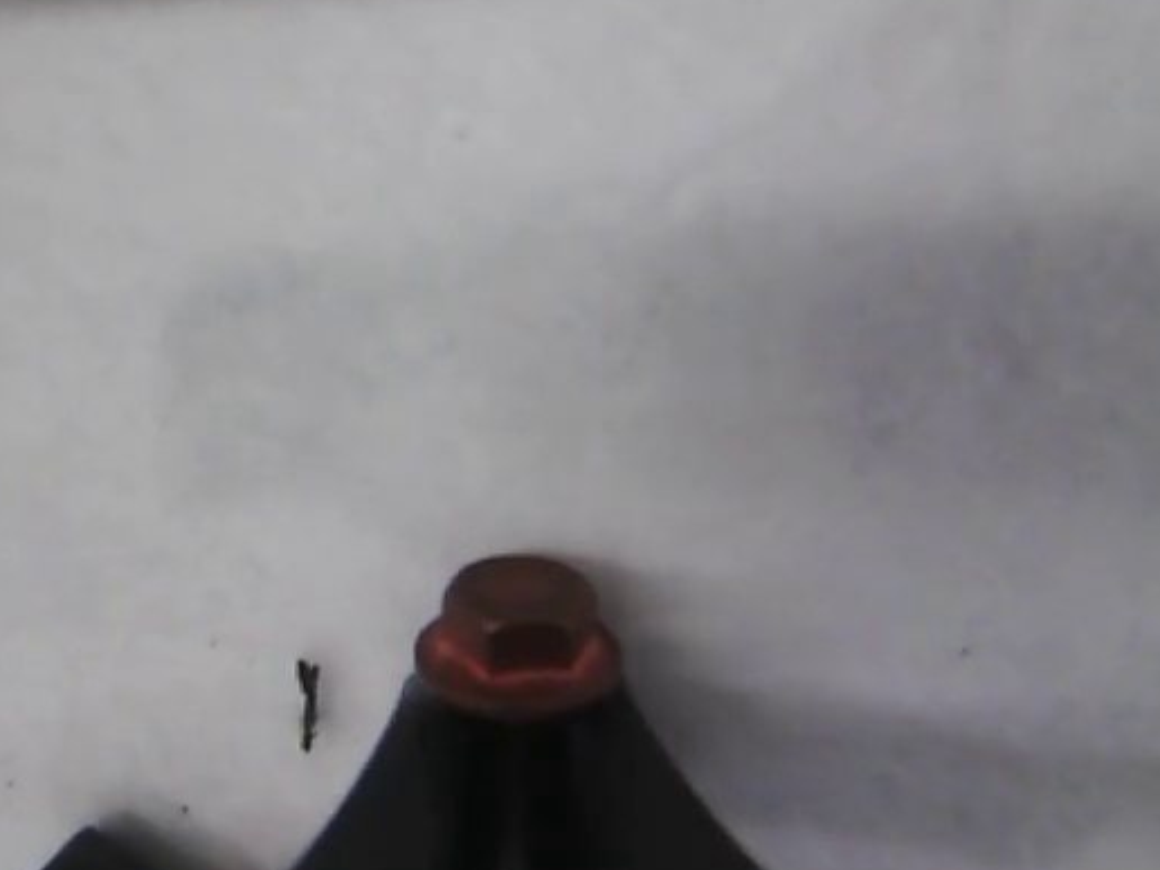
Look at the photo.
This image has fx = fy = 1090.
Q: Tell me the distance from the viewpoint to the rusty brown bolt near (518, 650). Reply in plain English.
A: Close to 102 mm.
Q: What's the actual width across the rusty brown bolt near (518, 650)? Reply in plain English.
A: Close to 19 mm.
